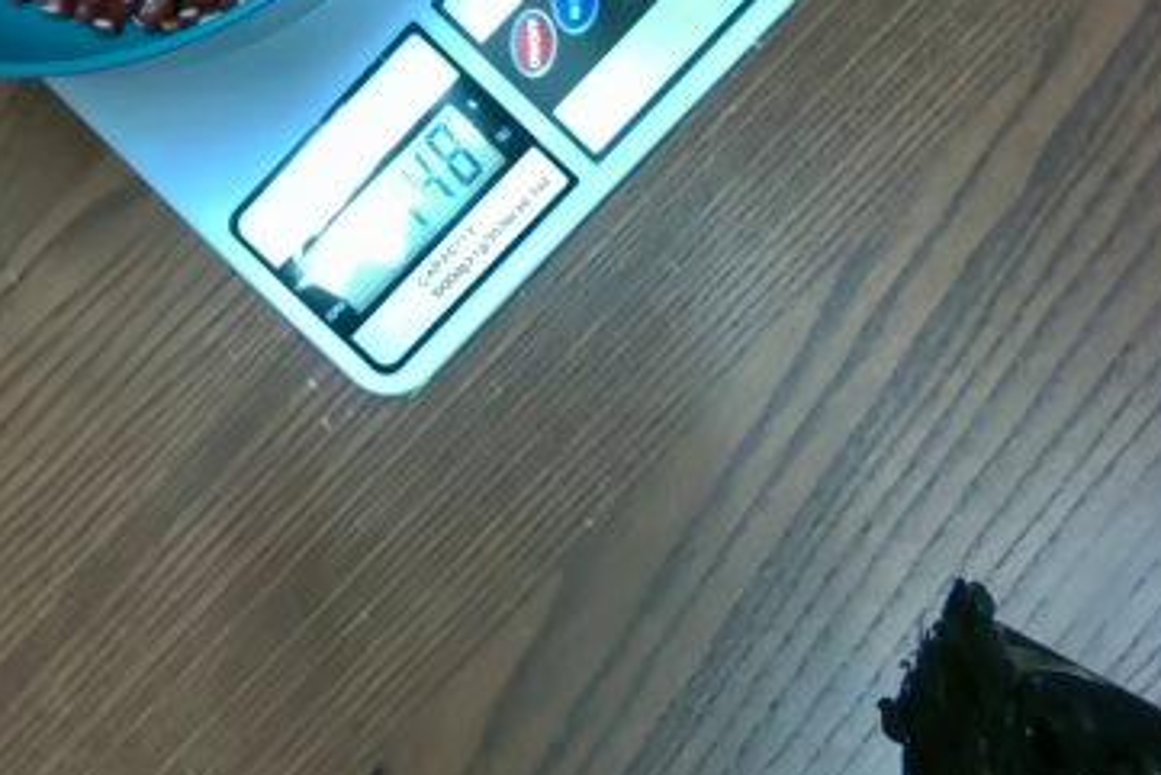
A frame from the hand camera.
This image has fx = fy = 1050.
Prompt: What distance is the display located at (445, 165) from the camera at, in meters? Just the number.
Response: 0.254

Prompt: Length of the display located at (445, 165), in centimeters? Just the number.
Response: 5.3

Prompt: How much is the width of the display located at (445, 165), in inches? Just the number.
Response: 0.8

